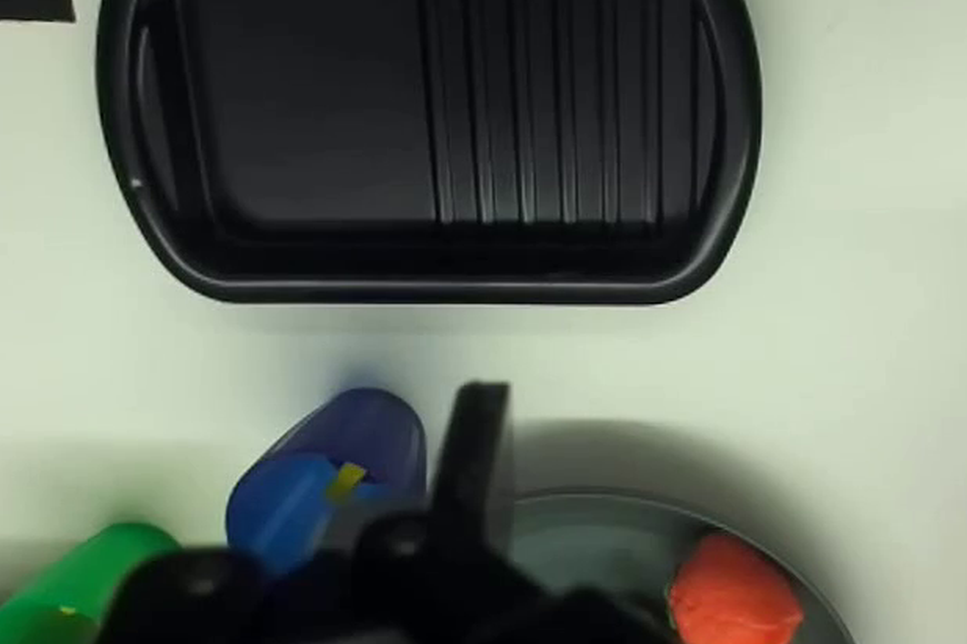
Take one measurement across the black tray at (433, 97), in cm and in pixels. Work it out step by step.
Real span ~ 25.8 cm
Edges: (102, 118), (758, 103)
Apparent span = sqrt((758 - 102)**2 + (118 - 103)**2) = 656 px
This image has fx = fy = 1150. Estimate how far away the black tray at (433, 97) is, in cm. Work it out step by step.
Depth = focal length * real span / apparent span = 1150 * 25.8 / 656 = 45.2 cm
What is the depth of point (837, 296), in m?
0.487
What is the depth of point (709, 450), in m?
0.520
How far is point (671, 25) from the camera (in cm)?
44.6
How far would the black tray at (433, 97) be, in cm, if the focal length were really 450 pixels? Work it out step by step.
Depth = focal length * real span / apparent span = 450 * 25.8 / 656 = 17.7 cm
